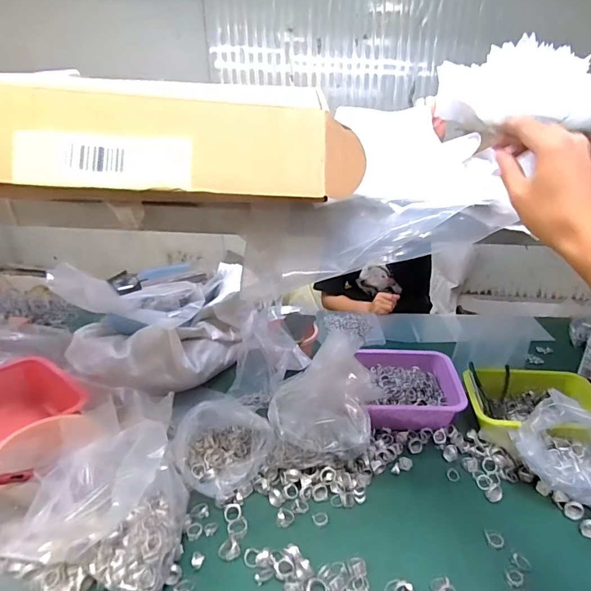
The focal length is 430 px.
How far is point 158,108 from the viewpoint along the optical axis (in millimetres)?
409

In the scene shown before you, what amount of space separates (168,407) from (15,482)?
0.988 feet

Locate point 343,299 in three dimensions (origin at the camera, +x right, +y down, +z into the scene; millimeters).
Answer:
(180, 25, 1469)

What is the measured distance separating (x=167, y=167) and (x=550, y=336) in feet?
3.755

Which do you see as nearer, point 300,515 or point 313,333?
point 300,515

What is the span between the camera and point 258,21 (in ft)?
6.536

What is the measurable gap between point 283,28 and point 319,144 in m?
1.889

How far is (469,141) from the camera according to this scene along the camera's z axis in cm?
55.6

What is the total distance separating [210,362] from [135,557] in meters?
0.477

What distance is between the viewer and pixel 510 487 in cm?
64.7

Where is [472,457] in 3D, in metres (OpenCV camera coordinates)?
(0.325, 0.299, 0.712)

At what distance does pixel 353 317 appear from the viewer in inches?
49.69

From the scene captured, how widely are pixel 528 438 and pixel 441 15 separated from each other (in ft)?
6.296

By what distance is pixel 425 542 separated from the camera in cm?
58.0

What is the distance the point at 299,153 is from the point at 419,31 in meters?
1.889

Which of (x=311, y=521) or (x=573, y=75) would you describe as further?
(x=311, y=521)

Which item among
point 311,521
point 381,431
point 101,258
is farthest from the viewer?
point 101,258

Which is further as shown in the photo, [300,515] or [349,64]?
[349,64]

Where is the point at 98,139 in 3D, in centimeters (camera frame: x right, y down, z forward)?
(-15.9, -12.7, 40.5)

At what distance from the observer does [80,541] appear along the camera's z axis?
0.549m

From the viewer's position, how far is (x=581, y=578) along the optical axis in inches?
19.41

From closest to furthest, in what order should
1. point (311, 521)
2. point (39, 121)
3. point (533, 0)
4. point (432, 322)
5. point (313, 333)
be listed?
1. point (39, 121)
2. point (311, 521)
3. point (313, 333)
4. point (432, 322)
5. point (533, 0)

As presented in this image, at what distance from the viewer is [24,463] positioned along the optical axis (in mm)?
695
